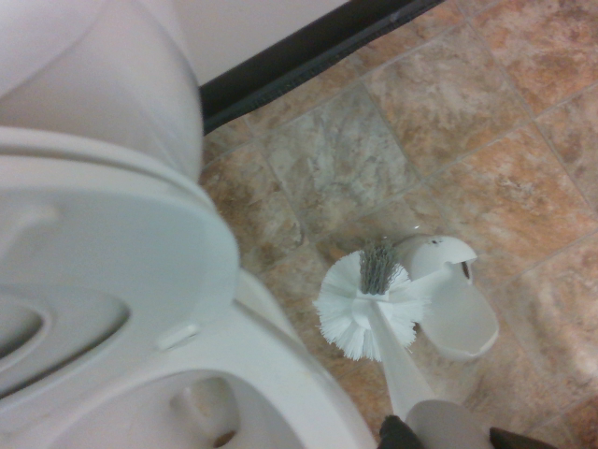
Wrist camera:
point [462, 50] distance to camera (centimeters):
93.5
the holder at [454, 313] range from camera (centimeters):
76.5
d(the holder at [454, 313], point [462, 50]) (centimeters):
44.2
measured depth of point [208, 154] (centimeters):
94.0
point [160, 97] camera range (centimeters):
39.9
point [517, 22] camera depth (centimeters):
93.5
depth of point [91, 399] (centimeters):
52.6
